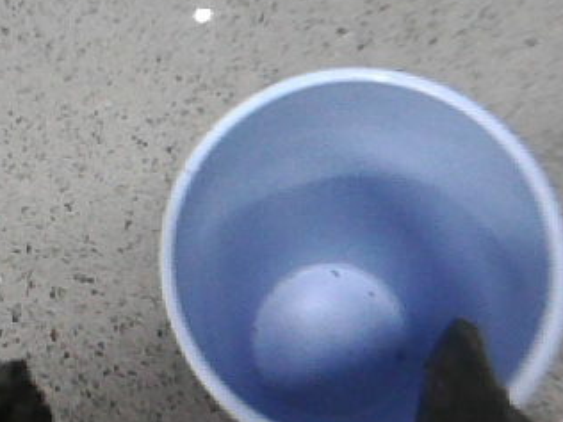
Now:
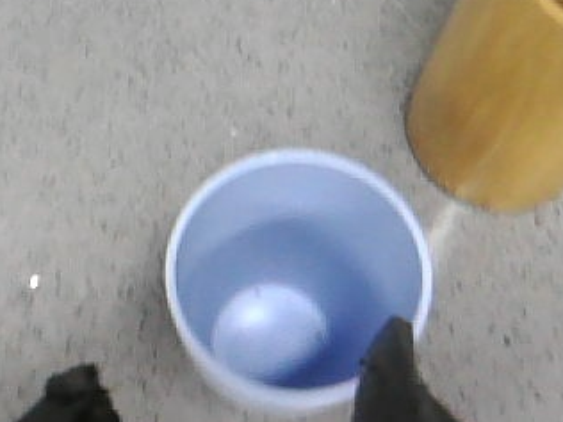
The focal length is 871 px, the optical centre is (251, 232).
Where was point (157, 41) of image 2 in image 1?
out of view
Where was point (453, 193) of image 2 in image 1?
out of view
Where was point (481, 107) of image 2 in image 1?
out of view
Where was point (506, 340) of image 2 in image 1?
out of view
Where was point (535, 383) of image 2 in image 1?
out of view
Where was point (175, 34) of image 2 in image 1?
out of view
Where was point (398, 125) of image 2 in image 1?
out of view
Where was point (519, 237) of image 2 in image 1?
out of view
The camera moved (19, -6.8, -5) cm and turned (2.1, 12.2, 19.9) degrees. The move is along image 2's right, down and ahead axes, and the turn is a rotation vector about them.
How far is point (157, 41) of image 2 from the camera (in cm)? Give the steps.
In image 1: out of view, so can't triangulate
Depth by eye ≈ 40.0 cm
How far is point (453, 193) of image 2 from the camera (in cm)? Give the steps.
In image 1: out of view, so can't triangulate
Depth by eye ≈ 37.6 cm
